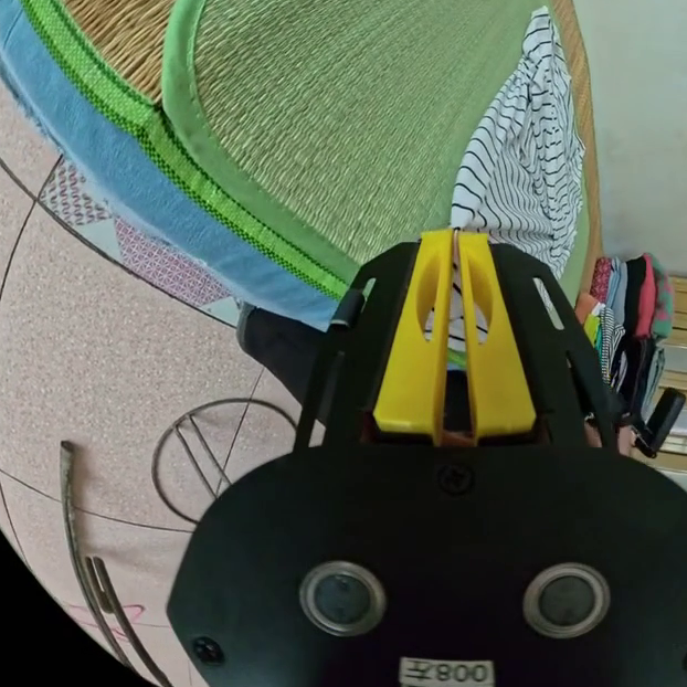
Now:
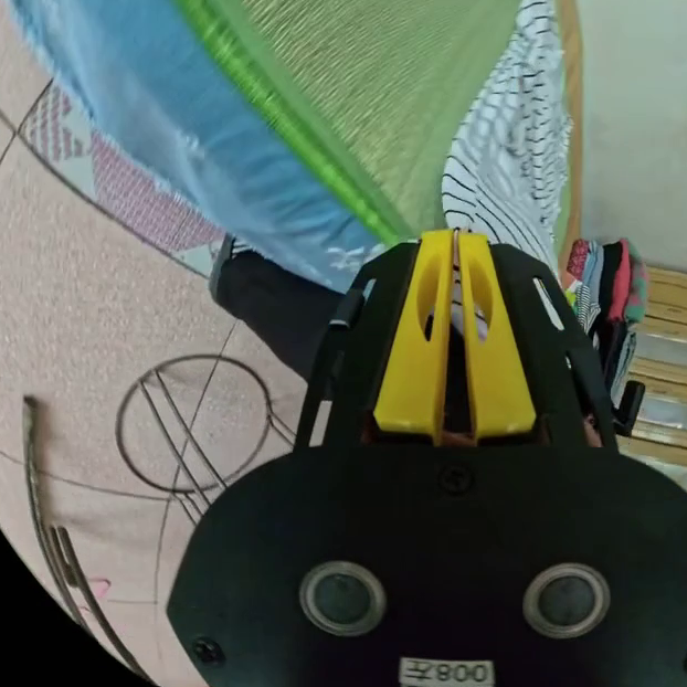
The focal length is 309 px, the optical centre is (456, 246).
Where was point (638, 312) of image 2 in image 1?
[666, 326]
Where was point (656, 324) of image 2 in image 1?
[685, 335]
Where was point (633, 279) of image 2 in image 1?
[658, 294]
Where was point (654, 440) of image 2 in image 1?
out of view
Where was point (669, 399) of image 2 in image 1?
out of view
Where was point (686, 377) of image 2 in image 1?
out of view
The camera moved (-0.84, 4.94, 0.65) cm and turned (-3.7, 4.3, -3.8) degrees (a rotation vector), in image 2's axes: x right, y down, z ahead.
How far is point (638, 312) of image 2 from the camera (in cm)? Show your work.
Same point in image 1: (666, 326)
Lens distortion: too large to triangulate
Estimated depth ~ 156.3 cm
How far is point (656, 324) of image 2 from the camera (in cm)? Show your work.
Same point in image 1: (685, 335)
Lens distortion: too large to triangulate
Estimated depth ~ 192.1 cm
